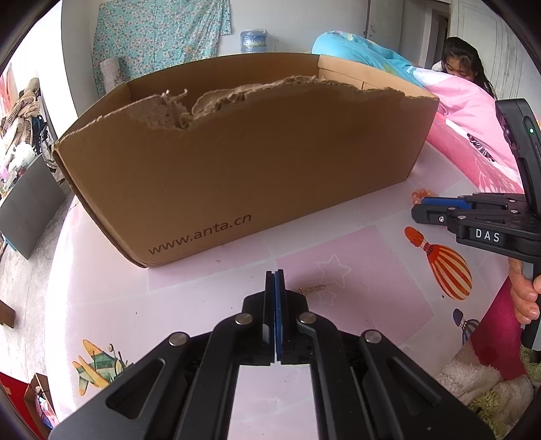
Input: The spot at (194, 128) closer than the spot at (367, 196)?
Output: Yes
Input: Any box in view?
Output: Yes
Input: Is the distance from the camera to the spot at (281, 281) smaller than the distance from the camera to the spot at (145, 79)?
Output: Yes
